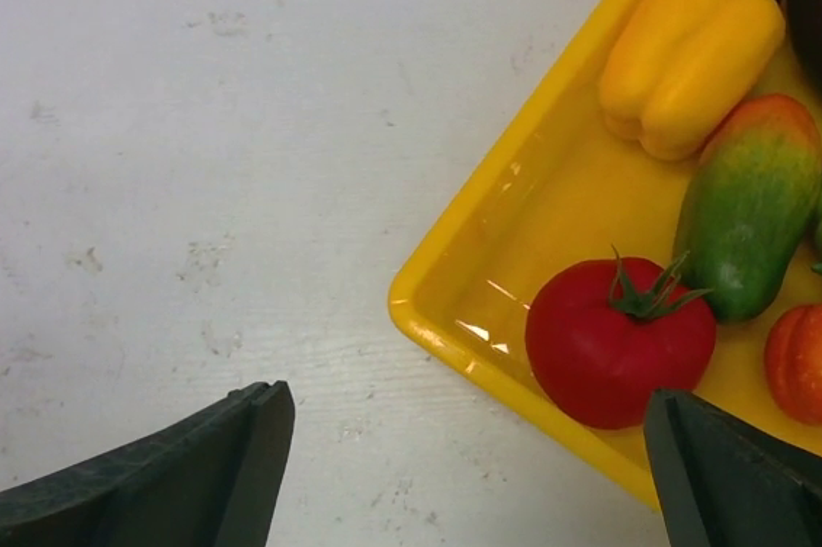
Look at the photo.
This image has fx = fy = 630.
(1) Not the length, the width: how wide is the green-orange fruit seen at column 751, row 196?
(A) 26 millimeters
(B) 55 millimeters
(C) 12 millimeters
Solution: (B) 55 millimeters
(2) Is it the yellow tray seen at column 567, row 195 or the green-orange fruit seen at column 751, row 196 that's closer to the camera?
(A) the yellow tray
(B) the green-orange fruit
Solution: (B) the green-orange fruit
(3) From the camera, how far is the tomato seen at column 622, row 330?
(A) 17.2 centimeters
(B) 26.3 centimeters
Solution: (B) 26.3 centimeters
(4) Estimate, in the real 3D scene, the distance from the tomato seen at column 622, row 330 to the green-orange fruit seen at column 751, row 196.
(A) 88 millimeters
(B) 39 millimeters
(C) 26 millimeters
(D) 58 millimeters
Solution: (A) 88 millimeters
